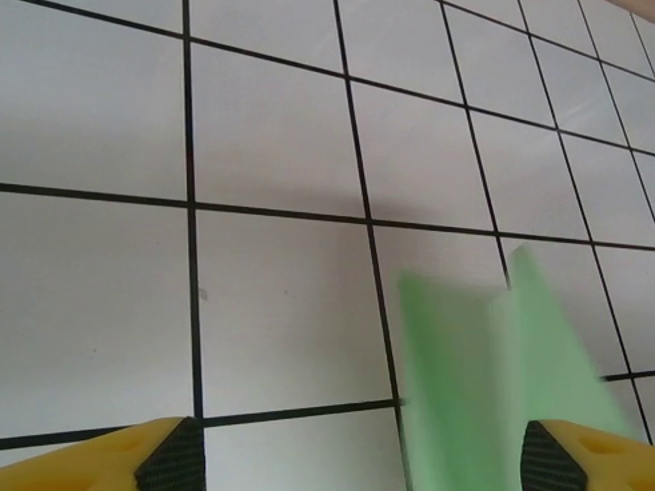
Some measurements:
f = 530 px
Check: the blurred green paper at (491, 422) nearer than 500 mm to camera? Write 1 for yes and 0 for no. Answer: 1
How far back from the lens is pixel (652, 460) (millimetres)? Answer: Somewhere near 70 mm.
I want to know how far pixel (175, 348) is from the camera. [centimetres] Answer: I'd estimate 22.8 cm.
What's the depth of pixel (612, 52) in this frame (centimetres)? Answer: About 52.7 cm.
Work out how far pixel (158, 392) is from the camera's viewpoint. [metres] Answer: It's 0.218 m away.
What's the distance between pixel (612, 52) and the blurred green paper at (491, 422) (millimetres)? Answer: They're about 432 mm apart.
